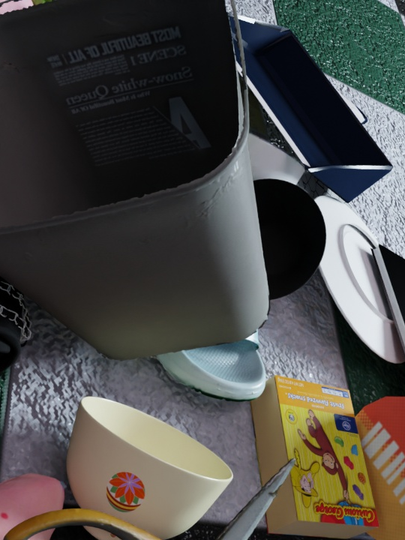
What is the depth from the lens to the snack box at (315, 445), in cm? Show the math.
Opposite edges: (301, 380), (323, 537)
Actual span across the line of sight ≈ 14.0 cm
Apparent span = √((323 - 301)² + (537 - 380)²) = 159 px
Focal length ≈ 690 px
Depth = focal length × actual span / apparent span = 690 × 14.0 / 159 = 60.8 cm
